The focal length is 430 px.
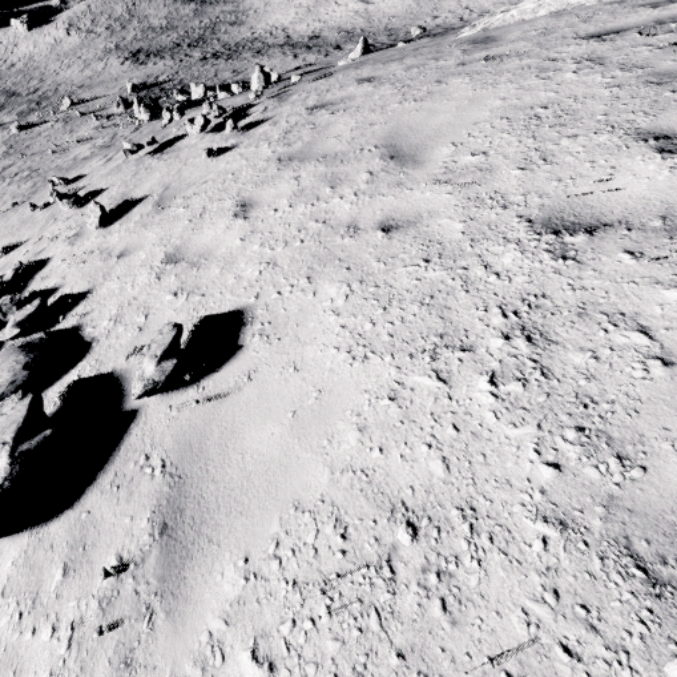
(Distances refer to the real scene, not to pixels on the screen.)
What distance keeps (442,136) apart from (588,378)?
3.37m

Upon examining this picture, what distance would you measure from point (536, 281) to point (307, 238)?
2.22m

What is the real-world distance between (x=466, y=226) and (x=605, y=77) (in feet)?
8.04

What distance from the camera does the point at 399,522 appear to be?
205 centimetres

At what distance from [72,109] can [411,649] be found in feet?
181

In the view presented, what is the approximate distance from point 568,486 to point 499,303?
1.19m

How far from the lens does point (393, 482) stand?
2.19m

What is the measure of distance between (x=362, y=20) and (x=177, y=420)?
204 ft

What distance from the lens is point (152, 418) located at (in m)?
3.25

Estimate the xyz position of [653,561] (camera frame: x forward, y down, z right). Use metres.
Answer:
(1.62, 0.81, 1.14)

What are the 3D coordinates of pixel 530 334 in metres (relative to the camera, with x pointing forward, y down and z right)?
(2.48, -0.02, 1.08)

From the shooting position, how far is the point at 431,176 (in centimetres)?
410

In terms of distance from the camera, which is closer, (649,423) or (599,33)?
(649,423)

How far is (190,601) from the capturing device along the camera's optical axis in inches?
85.3

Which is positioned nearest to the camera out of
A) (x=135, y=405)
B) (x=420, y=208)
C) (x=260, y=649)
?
(x=260, y=649)

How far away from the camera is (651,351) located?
2.15 meters

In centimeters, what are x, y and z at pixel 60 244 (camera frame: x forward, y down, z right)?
(764, -176, -517)

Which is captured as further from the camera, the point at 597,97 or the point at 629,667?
the point at 597,97

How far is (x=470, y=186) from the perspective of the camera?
3725mm

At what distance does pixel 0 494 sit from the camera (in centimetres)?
287

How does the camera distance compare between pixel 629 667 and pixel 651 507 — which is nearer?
pixel 629 667

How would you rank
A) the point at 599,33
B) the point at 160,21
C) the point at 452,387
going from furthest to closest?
the point at 160,21, the point at 599,33, the point at 452,387

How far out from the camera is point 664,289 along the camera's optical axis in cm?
235
